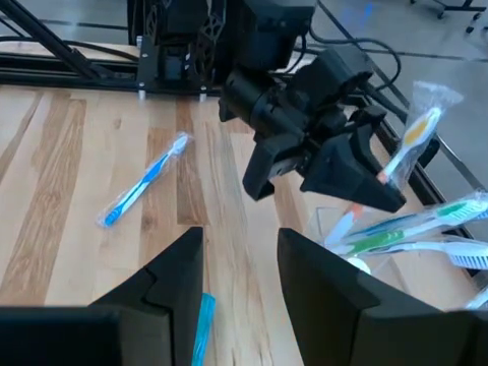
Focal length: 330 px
If a spotlight crossed the photo starting at the right edge, would it light the plastic wrapper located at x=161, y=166 before or after lighting the centre? Format: JSON
Answer: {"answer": "after"}
After spinning the image a full circle, would the plastic wrapper lie right or left of centre? Format: JSON
Answer: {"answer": "left"}
